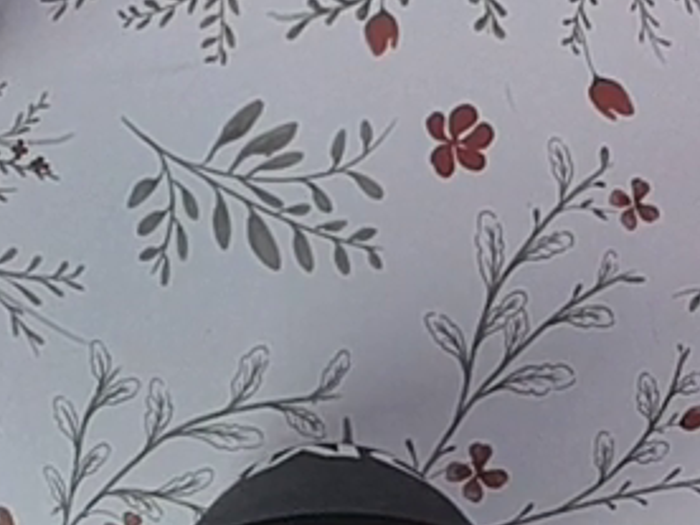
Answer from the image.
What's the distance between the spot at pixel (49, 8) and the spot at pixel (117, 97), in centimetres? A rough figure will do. It comes to 3 cm.
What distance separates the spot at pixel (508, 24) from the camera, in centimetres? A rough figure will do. That's 20 cm.
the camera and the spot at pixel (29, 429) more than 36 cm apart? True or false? False.
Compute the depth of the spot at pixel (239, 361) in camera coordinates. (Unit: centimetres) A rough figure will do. Around 20 cm.
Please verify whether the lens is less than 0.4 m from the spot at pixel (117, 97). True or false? True.
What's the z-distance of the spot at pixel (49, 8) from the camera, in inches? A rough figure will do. I'd estimate 8 in.
